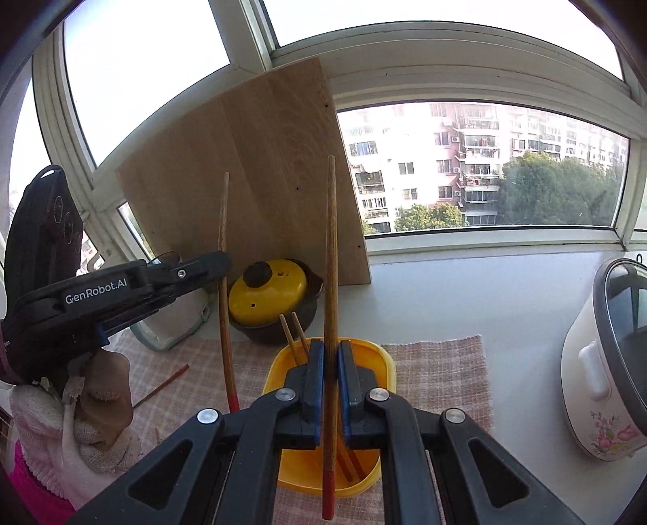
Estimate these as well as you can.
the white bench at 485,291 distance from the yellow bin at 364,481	15 in.
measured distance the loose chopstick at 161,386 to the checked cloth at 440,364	21 in.
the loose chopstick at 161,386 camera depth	16 in.
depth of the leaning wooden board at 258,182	15 in.
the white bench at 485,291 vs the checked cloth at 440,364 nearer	The checked cloth.
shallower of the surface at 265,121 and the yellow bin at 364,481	The yellow bin at 364,481.
